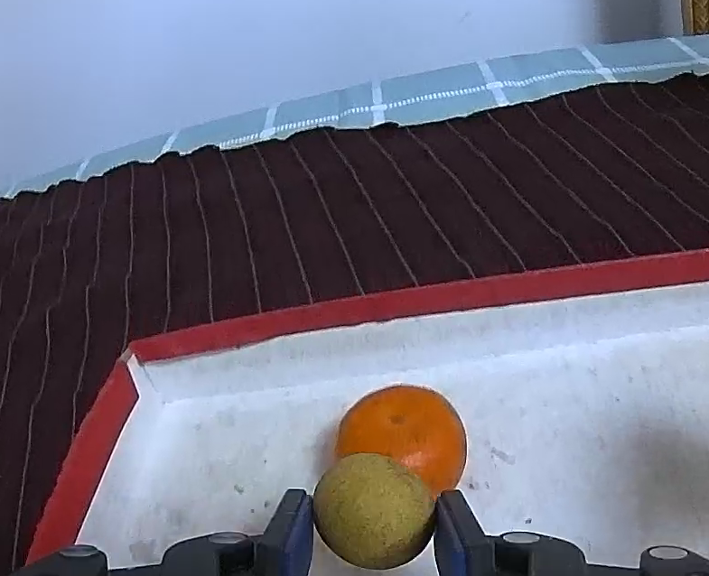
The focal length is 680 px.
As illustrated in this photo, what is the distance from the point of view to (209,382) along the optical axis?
0.270 meters

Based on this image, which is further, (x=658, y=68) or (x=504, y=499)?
(x=658, y=68)

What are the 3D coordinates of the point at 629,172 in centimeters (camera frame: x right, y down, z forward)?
(15.3, -6.7, 35.4)

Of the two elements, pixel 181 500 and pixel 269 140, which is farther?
pixel 269 140

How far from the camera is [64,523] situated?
8.15 inches

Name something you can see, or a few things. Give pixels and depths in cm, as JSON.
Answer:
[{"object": "red-rimmed white tray", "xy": [236, 336], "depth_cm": 26.0}, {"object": "small brownish-green round fruit", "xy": [373, 510], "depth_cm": 13.4}, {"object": "dark striped cloth", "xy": [107, 248], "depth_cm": 42.0}, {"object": "orange", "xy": [404, 432], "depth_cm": 20.2}]

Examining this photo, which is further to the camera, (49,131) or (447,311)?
(49,131)

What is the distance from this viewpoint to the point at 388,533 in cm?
13.2

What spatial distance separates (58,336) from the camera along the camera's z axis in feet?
1.152

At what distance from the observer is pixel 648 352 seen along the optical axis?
0.240 meters

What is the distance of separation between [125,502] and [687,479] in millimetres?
201

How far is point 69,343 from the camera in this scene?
344 millimetres

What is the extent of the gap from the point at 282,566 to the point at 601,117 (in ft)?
1.269

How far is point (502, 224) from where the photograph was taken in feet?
1.113

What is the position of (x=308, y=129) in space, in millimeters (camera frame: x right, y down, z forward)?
(-33, -113, 473)

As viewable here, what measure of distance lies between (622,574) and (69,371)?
299mm

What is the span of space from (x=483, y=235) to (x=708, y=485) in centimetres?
17.8

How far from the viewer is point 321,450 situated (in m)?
0.243
